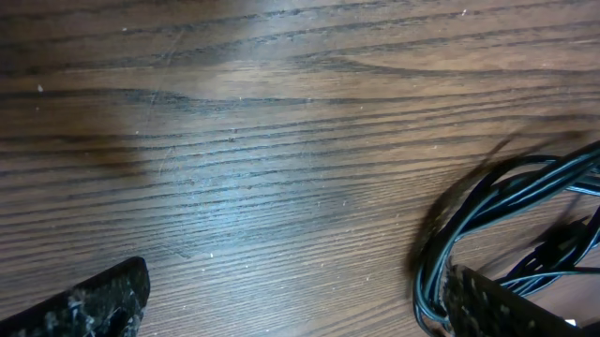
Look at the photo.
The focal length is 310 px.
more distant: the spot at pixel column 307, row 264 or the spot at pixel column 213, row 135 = the spot at pixel column 307, row 264
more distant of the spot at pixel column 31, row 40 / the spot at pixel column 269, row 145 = the spot at pixel column 269, row 145
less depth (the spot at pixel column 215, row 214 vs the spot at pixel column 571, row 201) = the spot at pixel column 215, row 214
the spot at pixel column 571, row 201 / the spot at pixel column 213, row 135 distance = 24 centimetres
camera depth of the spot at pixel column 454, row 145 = 14 centimetres
